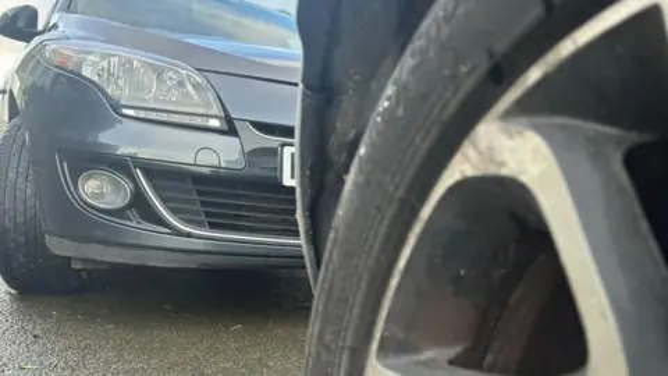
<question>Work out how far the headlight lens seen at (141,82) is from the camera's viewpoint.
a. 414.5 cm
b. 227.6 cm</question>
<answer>a</answer>
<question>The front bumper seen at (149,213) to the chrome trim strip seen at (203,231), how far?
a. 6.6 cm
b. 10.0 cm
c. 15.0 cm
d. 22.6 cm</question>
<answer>c</answer>
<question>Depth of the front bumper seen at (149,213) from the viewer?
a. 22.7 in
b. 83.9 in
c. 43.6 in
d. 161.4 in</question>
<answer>d</answer>
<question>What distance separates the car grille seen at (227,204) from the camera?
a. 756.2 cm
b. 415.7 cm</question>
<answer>b</answer>
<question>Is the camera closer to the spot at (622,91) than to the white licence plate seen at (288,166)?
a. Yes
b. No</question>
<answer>a</answer>
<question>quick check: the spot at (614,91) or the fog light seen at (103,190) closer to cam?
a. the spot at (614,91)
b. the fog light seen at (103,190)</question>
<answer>a</answer>
